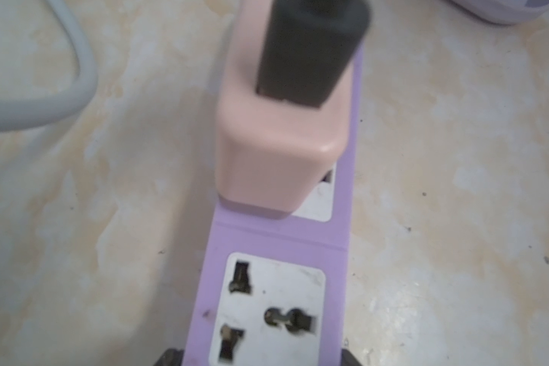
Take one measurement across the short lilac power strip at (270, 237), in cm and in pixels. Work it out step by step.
Actual size ≈ 4.6 cm
Opposite edges: (210, 233), (348, 243)
Size in the image = √((348 - 210)² + (243 - 233)²) = 138 px
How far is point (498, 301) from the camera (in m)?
0.115
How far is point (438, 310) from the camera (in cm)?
11.1
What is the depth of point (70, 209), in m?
0.106
